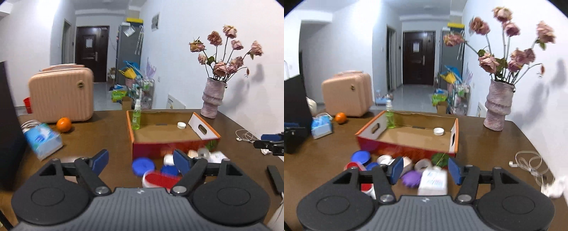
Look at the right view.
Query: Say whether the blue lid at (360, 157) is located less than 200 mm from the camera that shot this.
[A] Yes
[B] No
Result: B
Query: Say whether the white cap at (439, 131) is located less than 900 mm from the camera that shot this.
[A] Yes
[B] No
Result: A
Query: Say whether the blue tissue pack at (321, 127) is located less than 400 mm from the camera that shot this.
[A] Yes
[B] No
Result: B
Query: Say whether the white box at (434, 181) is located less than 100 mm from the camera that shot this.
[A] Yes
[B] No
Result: B
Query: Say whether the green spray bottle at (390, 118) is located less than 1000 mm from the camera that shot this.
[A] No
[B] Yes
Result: B
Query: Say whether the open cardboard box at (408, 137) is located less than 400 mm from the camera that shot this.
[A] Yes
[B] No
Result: B
